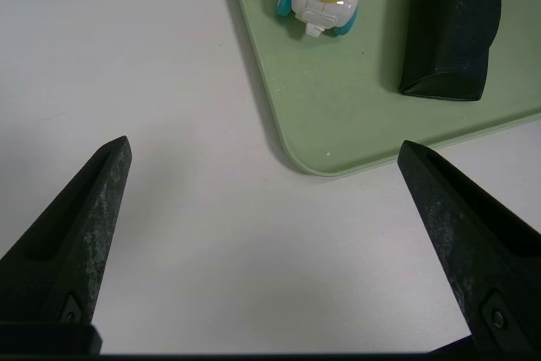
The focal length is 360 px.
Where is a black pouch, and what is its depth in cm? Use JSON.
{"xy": [453, 21], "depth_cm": 25.2}
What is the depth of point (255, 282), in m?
0.250
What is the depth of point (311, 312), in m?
0.253
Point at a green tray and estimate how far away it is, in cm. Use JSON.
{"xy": [346, 120], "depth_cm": 27.3}
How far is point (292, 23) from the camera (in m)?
0.277
